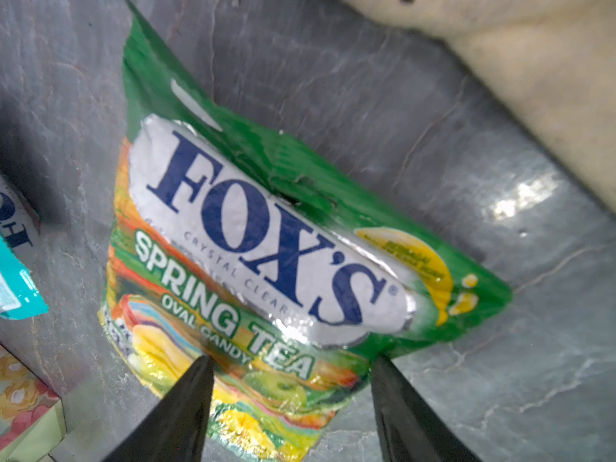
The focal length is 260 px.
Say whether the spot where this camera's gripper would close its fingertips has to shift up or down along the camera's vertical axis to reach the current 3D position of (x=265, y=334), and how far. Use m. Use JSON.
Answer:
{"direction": "up", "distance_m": 0.020}

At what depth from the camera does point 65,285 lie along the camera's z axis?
186 mm

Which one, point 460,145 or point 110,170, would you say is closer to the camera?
point 460,145

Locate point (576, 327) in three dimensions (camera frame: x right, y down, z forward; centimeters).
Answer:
(7.9, 2.7, 8.3)

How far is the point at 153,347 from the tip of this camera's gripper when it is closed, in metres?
0.053

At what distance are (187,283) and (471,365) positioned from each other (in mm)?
103

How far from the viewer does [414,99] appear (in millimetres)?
73

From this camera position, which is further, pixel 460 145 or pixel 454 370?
pixel 454 370

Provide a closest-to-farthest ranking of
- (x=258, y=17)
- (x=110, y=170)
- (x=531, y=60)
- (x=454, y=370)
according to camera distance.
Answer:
1. (x=531, y=60)
2. (x=258, y=17)
3. (x=454, y=370)
4. (x=110, y=170)

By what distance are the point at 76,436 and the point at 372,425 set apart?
436 millimetres

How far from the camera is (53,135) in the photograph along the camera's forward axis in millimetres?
127

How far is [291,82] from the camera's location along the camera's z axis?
0.266 ft

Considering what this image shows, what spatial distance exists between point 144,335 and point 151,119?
0.242 feet

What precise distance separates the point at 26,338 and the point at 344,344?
37.6 centimetres

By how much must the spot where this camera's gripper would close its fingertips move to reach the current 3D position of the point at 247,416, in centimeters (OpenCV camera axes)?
(-1.6, 2.0, 0.6)

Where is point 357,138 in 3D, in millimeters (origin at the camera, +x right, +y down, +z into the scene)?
(15, -27, 81)

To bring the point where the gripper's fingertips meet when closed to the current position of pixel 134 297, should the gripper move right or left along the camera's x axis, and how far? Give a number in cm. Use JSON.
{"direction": "left", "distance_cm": 5.5}

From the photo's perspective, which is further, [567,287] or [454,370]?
[454,370]

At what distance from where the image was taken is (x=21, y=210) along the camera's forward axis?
0.147m

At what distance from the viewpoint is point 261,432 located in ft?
0.347

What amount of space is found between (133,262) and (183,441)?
0.053 m

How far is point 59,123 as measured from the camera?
0.403 ft

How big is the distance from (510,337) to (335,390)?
60 millimetres

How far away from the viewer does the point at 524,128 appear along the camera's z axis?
69mm

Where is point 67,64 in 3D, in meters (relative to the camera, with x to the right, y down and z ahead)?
(-0.109, -0.070, 0.107)

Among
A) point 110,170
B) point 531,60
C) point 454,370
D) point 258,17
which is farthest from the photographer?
point 110,170

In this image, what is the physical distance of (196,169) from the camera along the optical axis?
0.068 m
